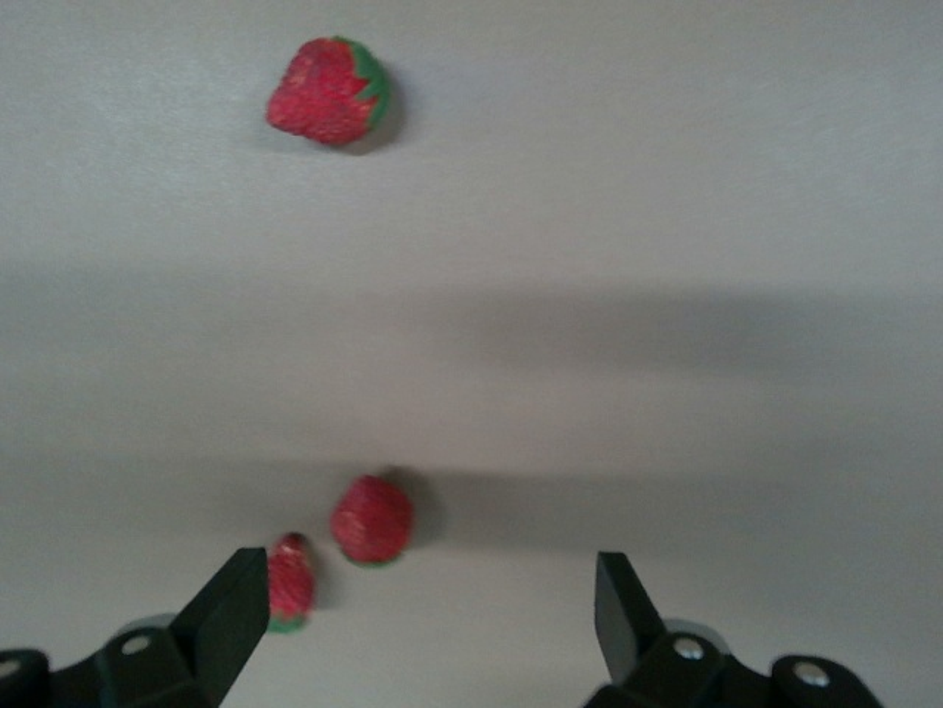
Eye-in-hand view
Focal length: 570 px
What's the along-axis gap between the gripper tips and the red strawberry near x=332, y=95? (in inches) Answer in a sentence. Projected onto the approach axis, the distance from the fingertips to the red strawberry near x=332, y=95 comes to 1.1 in.
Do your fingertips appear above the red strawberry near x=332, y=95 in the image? No.
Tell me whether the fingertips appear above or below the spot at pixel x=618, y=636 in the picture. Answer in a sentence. In the picture, the fingertips are above the spot at pixel x=618, y=636.
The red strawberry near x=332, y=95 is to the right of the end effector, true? No.
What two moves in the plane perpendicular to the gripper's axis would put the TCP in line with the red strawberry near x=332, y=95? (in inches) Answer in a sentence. In the gripper's own frame, pointing the fingers straight at the red strawberry near x=332, y=95 calls for a shift of 1.3 in to the left and 5.4 in up.
